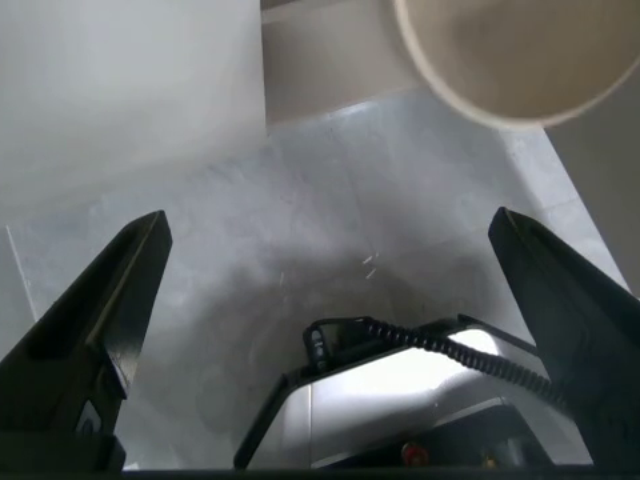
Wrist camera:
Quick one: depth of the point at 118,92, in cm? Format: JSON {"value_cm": 32.3}
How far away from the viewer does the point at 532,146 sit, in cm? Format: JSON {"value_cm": 76.6}
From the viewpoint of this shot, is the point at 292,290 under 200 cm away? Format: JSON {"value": true}
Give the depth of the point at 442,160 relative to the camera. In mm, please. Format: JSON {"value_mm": 744}
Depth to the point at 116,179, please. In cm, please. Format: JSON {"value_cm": 57.7}
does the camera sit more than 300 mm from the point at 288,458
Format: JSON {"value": true}
